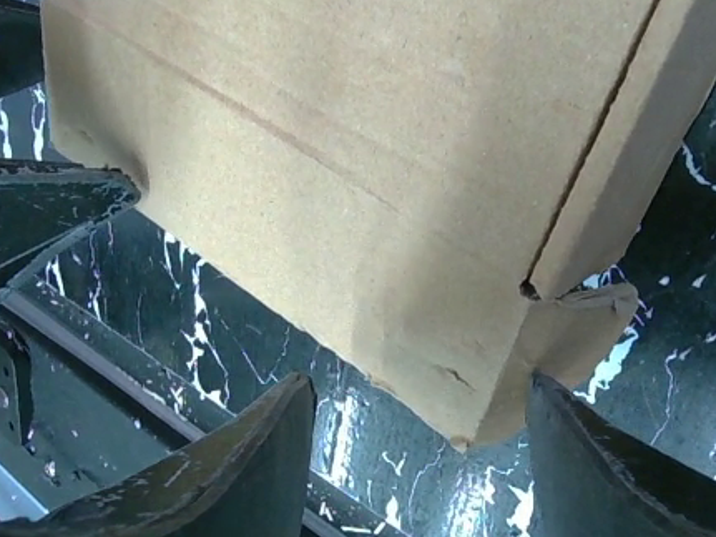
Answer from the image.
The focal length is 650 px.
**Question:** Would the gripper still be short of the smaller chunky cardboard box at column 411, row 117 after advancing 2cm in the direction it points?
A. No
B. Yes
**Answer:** B

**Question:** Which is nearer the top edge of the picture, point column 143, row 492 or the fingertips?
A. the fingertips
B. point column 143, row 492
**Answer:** A

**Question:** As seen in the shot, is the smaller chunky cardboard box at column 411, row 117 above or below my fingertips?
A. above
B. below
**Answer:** A

